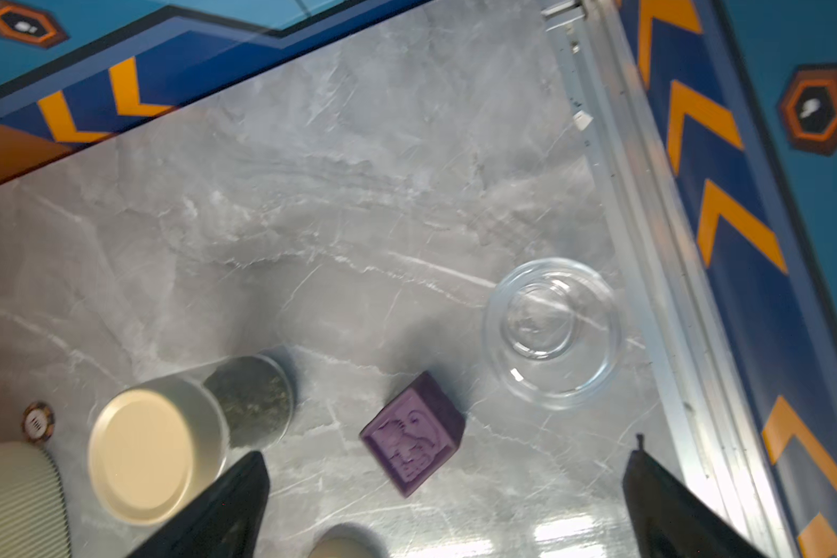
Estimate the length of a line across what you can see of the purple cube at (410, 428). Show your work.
True span ≈ 5.6 cm
Opposite edges: (388, 404), (442, 463)
Span in pixels = sqrt((442 - 388)^2 + (463 - 404)^2) = 80 px
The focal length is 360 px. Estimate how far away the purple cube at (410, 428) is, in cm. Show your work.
Distance = focal length * true span / span in pixels = 360 * 5.6 / 80 = 25.2 cm
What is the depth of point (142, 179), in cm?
37.8
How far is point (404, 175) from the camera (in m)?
0.332
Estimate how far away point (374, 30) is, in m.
0.344
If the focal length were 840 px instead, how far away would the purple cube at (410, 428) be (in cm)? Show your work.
Distance = focal length * true span / span in pixels = 840 * 5.6 / 80 = 58.8 cm
